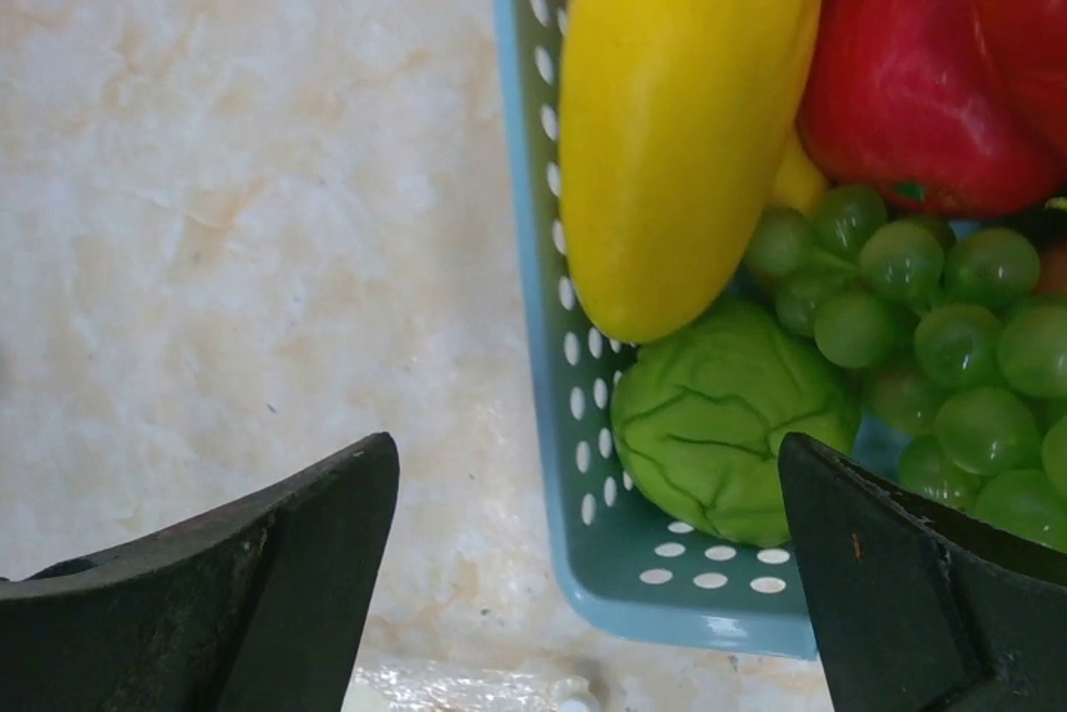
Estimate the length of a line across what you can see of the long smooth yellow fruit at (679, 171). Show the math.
Actual size ~ 5.0 cm
Opposite edges: (562, 171), (775, 171)
Apparent size = 775 - 562 = 213 px
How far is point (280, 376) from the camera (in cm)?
30.2
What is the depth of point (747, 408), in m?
0.162
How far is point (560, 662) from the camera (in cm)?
27.0
